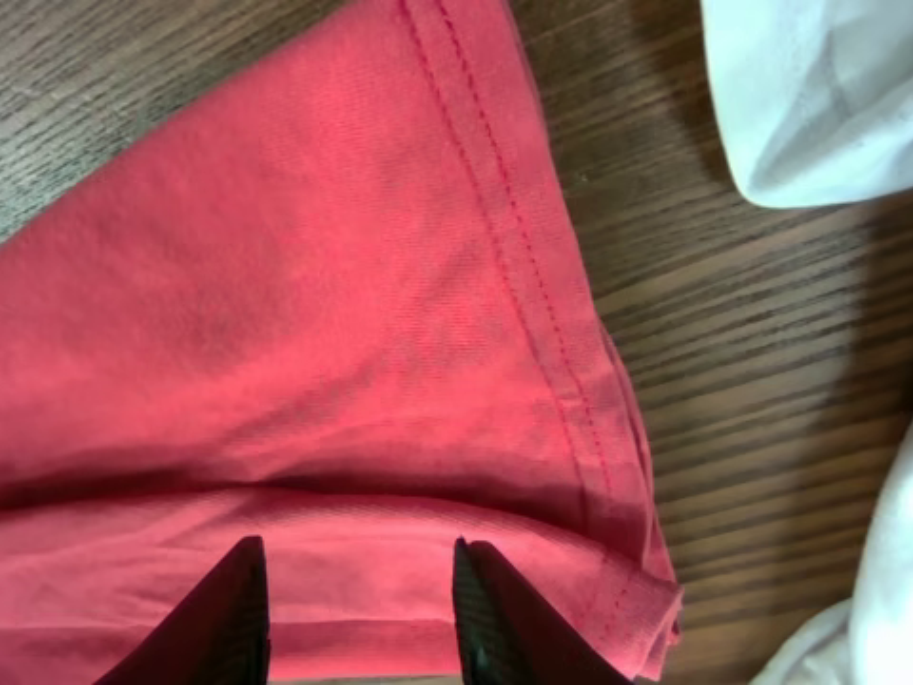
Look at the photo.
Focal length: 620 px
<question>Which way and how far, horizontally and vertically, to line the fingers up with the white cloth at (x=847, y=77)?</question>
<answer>Move 0.085 m to the right and 0.069 m up to align with the white cloth at (x=847, y=77).</answer>
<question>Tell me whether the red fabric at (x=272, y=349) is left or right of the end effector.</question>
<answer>Left for the red fabric.</answer>
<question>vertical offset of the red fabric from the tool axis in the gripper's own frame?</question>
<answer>It's 0.006 m up.</answer>
